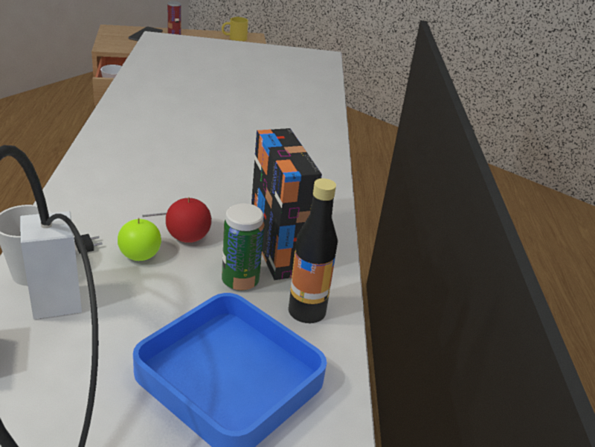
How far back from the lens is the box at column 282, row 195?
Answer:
101 cm
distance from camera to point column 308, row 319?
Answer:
102 cm
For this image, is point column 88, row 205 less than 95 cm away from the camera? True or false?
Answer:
false
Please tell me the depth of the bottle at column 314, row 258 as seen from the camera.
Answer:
96 cm
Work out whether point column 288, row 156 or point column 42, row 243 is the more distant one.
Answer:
point column 288, row 156
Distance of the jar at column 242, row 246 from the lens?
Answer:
102 cm
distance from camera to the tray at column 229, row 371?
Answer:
93 cm
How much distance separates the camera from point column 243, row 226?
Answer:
100 cm
